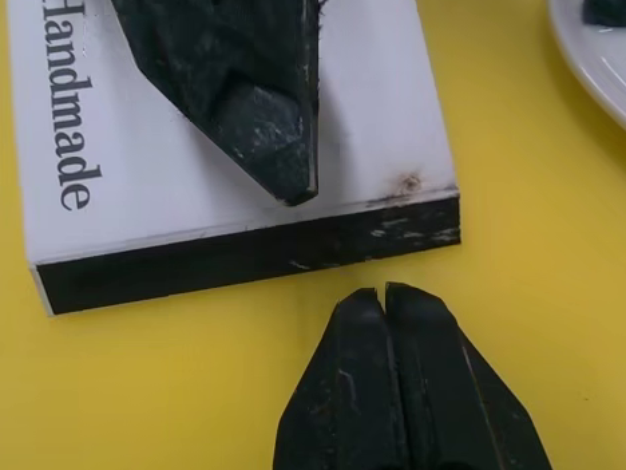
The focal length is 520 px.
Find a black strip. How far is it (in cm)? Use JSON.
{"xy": [157, 271], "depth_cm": 10.4}
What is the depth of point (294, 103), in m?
0.08
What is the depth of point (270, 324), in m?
0.10
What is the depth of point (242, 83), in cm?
7.8
